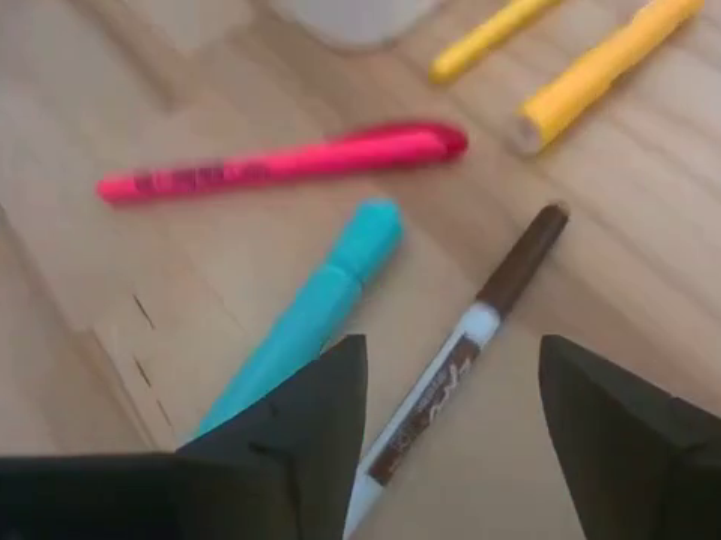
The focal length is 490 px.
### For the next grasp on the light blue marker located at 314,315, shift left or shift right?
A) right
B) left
B

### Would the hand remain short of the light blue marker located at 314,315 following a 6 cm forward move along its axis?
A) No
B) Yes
A

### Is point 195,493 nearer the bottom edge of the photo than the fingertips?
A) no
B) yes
B

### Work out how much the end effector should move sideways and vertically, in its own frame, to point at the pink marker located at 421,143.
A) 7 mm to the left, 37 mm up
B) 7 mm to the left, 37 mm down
A

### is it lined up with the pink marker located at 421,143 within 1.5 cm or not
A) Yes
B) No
B

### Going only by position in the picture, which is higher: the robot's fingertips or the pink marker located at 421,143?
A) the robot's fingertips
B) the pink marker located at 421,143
B

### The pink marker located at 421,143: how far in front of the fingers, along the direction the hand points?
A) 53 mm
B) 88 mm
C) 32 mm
B

